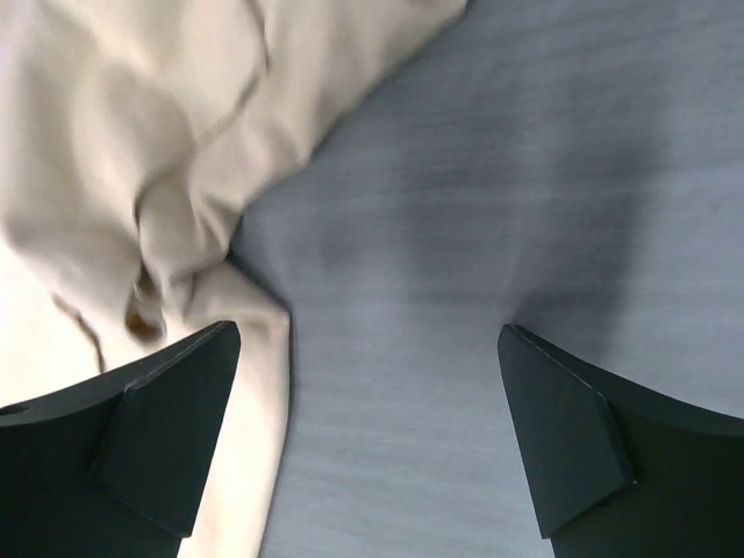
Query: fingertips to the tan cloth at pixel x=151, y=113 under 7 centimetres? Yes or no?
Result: No.
